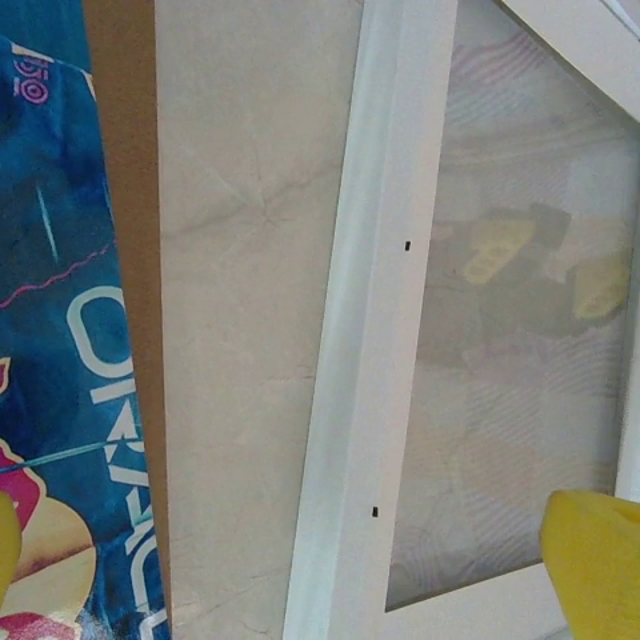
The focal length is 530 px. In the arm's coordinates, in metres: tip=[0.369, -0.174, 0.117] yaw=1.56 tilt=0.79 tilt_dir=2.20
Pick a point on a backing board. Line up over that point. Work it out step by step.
Backing board: pixel (123, 200)
Where the gripper would land: (92, 431)
Offset right in the picture ≈ 0.011 m
Offset up in the picture ≈ 0.073 m
Picture right, in the arm's axes = (cos(yaw), sin(yaw)) = (cos(1.56), sin(1.56)) = (0.011, 1.000)
Picture up, in the arm's axes = (-sin(yaw), cos(yaw)) = (-1.000, 0.011)
Move = offset right × picture right + offset up × picture up = 0.011 × (0.011, 1.000) + 0.073 × (-1.000, 0.011) = (-0.073, 0.012) m
Target = tip + move = (0.369, -0.174) + (-0.073, 0.012) = (0.296, -0.162) m
Length of the move = √((-0.073)² + 0.012²) = 0.074 m
Lined up before the move (within 0.02 m)? 0.074 ≥ 0.02, so no
